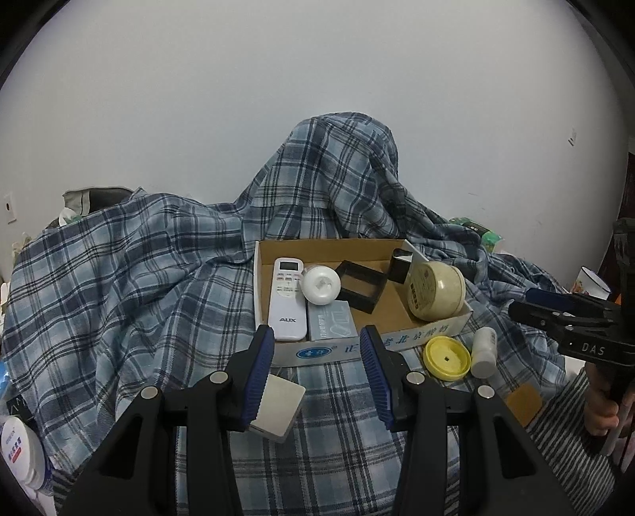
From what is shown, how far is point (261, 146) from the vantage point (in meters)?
0.405

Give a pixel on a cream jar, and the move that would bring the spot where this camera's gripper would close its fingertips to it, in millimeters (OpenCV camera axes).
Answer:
(437,292), offset (130, -9, 110)

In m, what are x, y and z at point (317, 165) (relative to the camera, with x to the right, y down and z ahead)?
(0.001, -0.137, 0.307)

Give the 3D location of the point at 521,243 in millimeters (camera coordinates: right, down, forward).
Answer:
(824, -98, 725)

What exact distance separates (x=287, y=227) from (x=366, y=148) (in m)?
0.159

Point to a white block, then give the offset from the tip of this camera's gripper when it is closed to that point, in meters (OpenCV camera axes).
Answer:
[278,409], offset (-0.028, 0.070, 0.027)

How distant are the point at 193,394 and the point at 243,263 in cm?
27.3

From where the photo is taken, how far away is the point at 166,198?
30.6cm

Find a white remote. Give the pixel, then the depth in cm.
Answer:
(287, 300), 27.2 cm

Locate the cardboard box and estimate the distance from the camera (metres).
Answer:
(318,353), 0.209 metres

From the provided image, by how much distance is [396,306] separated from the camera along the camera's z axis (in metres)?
0.303

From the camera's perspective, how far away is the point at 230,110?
13.89 inches

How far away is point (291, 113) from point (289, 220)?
8.79 inches

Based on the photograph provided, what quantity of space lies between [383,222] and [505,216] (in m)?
0.596

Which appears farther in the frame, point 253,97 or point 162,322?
point 253,97

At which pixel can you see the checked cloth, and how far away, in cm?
(119, 286), 22.3 cm

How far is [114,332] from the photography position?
0.174 metres

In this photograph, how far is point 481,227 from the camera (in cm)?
47.4

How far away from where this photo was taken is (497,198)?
22.87 inches

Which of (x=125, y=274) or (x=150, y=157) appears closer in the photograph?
(x=125, y=274)

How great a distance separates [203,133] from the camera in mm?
362

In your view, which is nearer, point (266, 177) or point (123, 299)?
point (123, 299)
